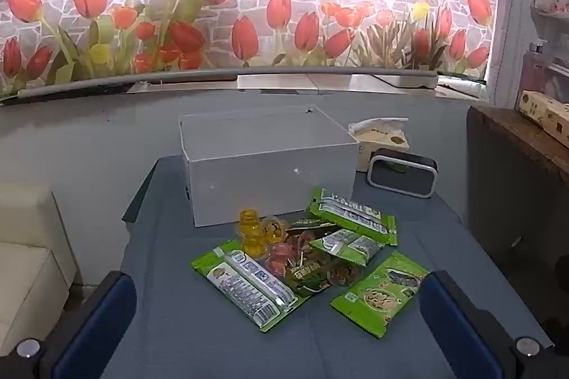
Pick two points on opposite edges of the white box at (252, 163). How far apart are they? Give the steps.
Physical size ≈ 28.1 cm
Endpoints: (185, 172), (358, 149)
Apparent size = sqrt((358 - 185)^2 + (172 - 149)^2) = 175 px
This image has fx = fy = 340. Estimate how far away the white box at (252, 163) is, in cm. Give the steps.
Depth = focal length * physical size / apparent size = 340 * 28.1 / 175 = 54.6 cm
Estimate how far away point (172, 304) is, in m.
0.396
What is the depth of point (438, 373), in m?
0.314
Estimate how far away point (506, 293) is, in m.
0.413
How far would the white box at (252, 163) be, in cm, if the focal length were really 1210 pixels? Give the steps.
Depth = focal length * physical size / apparent size = 1210 * 28.1 / 175 = 194.3 cm
